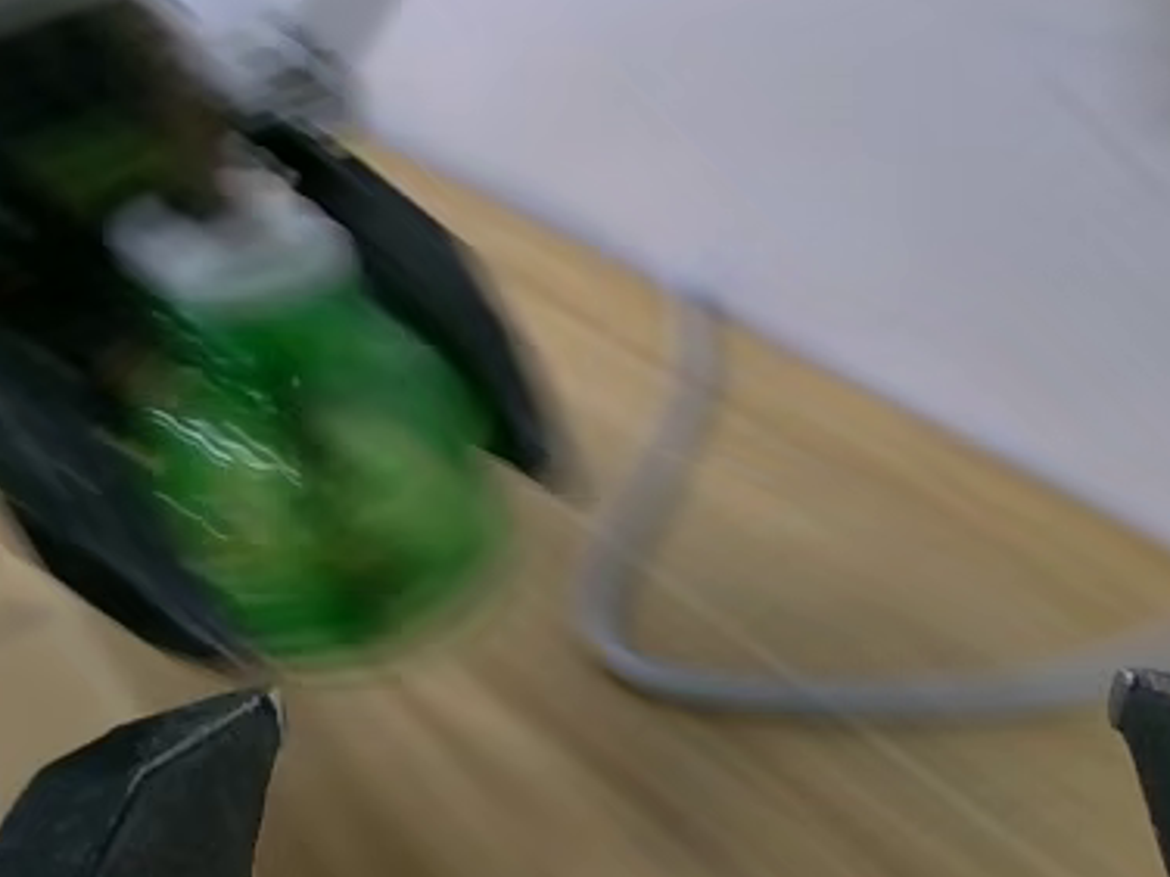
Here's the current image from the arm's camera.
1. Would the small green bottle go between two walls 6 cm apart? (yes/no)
Yes
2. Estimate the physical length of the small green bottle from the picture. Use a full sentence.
The longest measurement of the small green bottle is around 7.5 cm.
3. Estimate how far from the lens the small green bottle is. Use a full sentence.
The distance between the camera and the small green bottle comes out to 15.7 cm.
